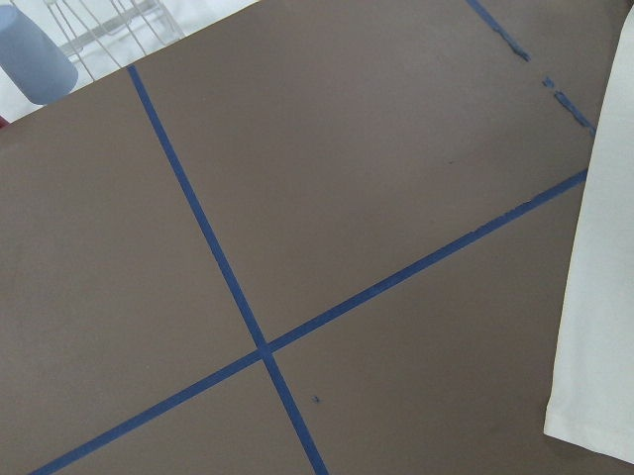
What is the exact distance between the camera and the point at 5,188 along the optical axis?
0.53 m

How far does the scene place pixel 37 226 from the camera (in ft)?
1.68

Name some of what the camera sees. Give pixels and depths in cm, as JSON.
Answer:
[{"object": "blue cup", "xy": [35, 54], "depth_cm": 60.0}]

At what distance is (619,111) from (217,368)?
1.598 feet

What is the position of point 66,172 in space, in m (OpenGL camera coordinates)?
(-0.289, 0.078, -0.531)

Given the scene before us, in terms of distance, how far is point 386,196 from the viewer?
1.564ft

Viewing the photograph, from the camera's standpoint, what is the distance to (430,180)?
478 millimetres

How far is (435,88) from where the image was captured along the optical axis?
0.52 meters

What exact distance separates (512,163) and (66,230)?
481mm

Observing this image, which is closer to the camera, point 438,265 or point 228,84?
point 438,265

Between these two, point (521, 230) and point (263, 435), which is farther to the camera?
point (521, 230)

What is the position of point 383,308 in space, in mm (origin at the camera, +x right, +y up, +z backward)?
(63, -65, -437)

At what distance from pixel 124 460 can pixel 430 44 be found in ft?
1.77

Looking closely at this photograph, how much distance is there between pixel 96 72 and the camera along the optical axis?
69.4 cm

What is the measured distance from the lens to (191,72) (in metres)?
0.56

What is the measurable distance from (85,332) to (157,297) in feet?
0.26

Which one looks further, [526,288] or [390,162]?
[390,162]

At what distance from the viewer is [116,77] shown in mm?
573
